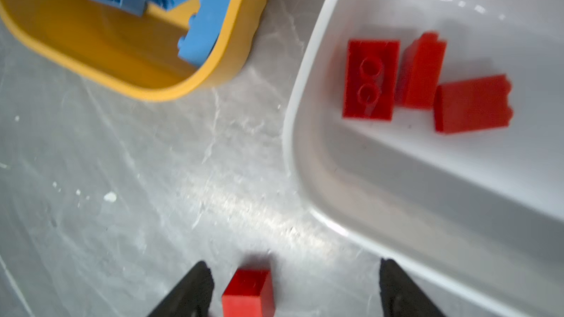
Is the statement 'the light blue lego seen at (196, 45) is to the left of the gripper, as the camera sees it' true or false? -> true
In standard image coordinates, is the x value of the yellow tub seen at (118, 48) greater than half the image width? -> no
